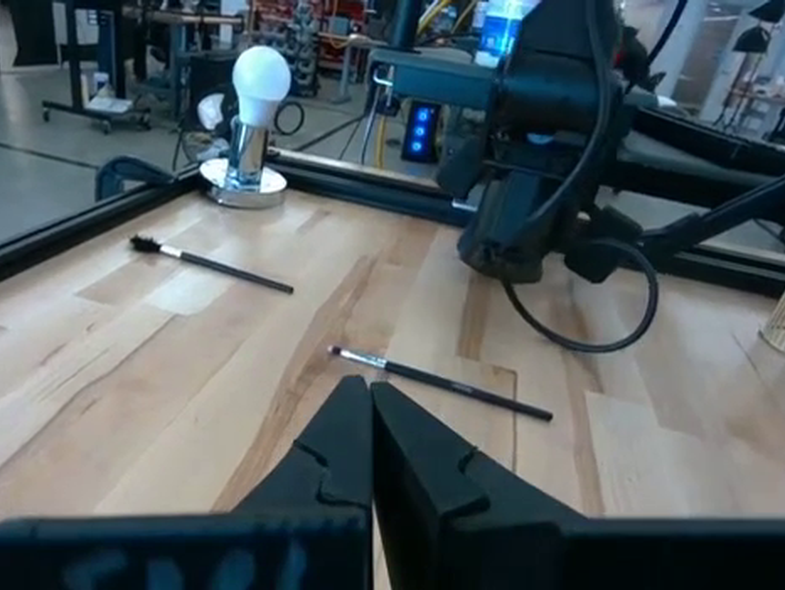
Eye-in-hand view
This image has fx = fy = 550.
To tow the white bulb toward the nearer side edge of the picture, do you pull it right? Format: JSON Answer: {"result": "no"}
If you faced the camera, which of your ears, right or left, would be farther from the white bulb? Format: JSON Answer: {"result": "left"}
